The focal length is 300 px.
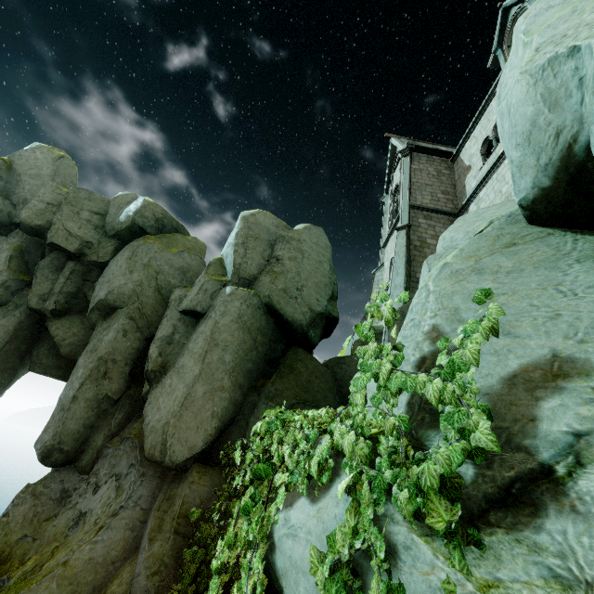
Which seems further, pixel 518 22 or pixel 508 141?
pixel 518 22

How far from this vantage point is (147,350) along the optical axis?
9.80 m

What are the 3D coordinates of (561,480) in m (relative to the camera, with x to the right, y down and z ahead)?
(1.36, 0.94, 1.53)

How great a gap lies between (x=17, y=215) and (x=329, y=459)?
56.0 ft

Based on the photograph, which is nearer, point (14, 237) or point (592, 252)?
point (592, 252)

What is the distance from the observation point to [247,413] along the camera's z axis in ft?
25.9

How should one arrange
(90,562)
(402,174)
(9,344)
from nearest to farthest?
(90,562) < (9,344) < (402,174)

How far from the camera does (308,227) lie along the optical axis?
481 inches

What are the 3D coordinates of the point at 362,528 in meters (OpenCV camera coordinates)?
(0.41, 1.46, 1.87)

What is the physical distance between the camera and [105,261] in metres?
11.5

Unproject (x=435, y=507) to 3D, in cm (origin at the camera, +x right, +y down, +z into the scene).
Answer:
(75, 114, 161)

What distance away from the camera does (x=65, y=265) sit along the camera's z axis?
11531 millimetres

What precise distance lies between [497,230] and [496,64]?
21819 millimetres

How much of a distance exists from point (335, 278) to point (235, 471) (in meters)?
8.18

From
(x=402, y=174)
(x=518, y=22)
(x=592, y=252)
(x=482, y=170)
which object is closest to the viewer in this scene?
(x=592, y=252)

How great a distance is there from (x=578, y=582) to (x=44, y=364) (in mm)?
14929

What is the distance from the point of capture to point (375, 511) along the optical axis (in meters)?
1.87

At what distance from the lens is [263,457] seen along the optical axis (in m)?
3.65

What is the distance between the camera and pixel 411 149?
19906 millimetres

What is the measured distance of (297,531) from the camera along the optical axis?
8.32 feet

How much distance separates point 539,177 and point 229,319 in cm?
709

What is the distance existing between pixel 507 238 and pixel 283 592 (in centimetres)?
379

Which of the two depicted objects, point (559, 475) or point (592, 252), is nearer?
point (559, 475)
